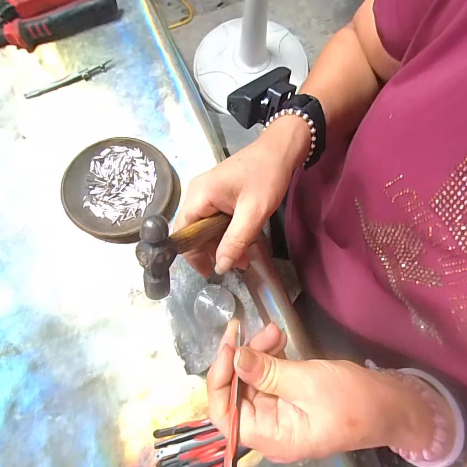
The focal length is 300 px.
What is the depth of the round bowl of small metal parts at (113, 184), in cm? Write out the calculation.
Edge pixels: (61, 190), (180, 190)
Real size parallel to the image plane ≈ 13.0 cm
Size in pixels = 180 − 61 = 119 px
Distance from the camera = focal length × real size ÷ size in pixels = 300 × 13.0 ÷ 119 = 32.8 cm
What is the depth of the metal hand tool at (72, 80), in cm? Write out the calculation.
Edge pixels: (25, 99), (113, 63)
Real size parallel to the image plane ≈ 11.2 cm
Size in pixels = √((113 − 25)² + (99 − 63)²) = 95 px
Distance from the camera = focal length × real size ÷ size in pixels = 300 × 11.2 ÷ 95 = 35.4 cm
